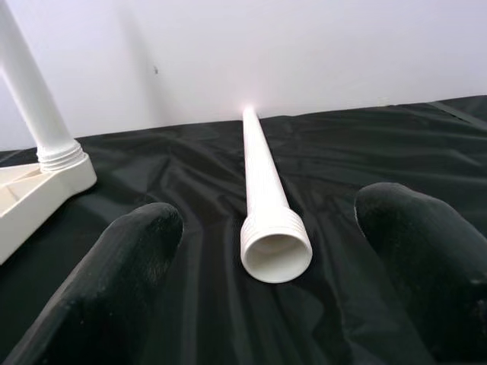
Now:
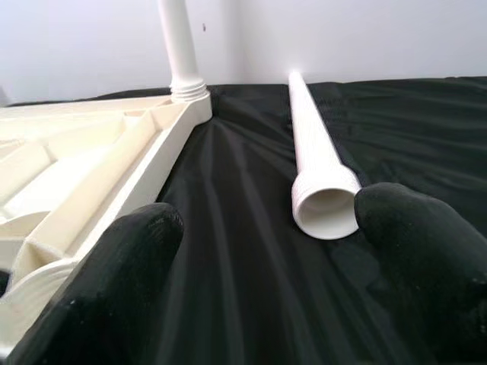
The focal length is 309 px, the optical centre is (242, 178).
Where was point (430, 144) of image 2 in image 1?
[372, 174]
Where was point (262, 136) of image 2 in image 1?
[215, 176]
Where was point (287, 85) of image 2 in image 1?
[241, 121]
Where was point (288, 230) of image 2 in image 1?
[236, 276]
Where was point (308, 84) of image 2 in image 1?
[261, 119]
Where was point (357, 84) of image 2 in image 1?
[307, 116]
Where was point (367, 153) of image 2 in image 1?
[316, 187]
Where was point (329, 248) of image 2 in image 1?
[277, 291]
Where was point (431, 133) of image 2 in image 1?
[373, 162]
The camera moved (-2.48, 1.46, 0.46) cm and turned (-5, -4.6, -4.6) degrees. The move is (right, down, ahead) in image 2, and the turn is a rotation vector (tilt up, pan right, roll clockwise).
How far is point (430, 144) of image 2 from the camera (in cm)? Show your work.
Same point in image 1: (372, 174)
Lens distortion: small
With the camera's turn undone = (372, 174) rotated by (5, 4.6, 4.6) degrees = (404, 158)
Disparity in x = 404 - 430 = -26 px
Pixels from centre = 404 - 242 = 162 px
Depth = (focal length * move right - pixels from centre * move ahead) / disparity = (309 * (-2.48) - 162 * 0.46) / (-26) = (-766.32 - 74.52) / (-26) = -840.84 / (-26) = 32.3 cm
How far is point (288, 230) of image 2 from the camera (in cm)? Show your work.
Same point in image 1: (236, 276)
Lens distortion: small
With the camera's turn undone = (236, 276) rotated by (5, 4.6, 4.6) degrees = (254, 247)
Disparity in x = 254 - 288 = -34 px
Pixels from centre = 254 - 242 = 12 px
Depth = (focal length * move right - pixels from centre * move ahead) / disparity = (309 * (-2.48) - 12 * 0.46) / (-34) = (-766.32 - 5.52) / (-34) = -771.84 / (-34) = 22.7 cm
